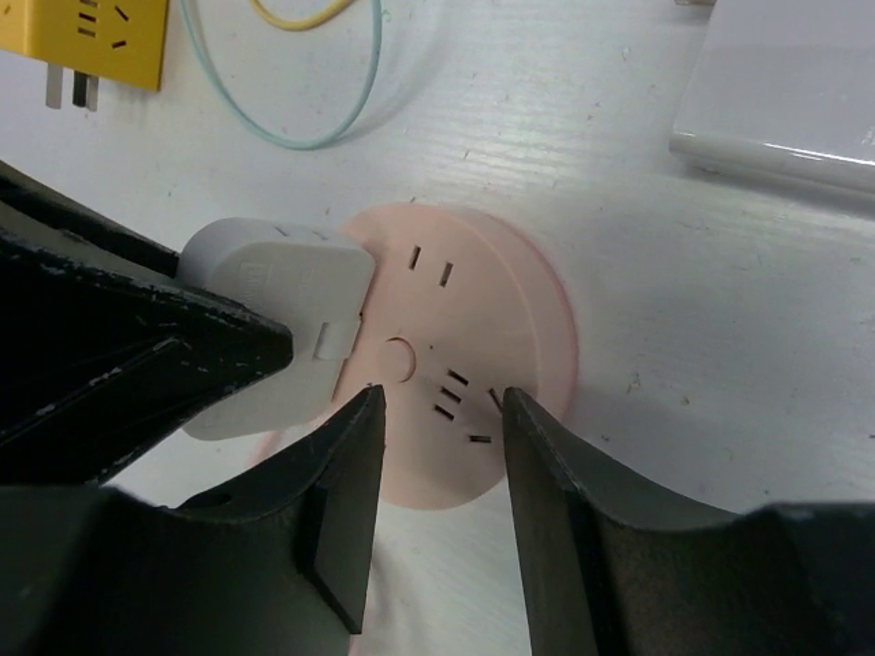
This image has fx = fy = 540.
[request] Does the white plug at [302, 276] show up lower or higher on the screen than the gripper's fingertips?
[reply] higher
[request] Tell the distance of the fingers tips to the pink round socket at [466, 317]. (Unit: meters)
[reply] 0.025 metres
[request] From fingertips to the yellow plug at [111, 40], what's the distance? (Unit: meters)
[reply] 0.250 metres
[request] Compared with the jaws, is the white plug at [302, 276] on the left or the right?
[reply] left
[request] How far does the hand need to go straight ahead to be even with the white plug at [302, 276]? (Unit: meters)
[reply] 0.027 metres
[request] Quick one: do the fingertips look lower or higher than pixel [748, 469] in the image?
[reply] higher
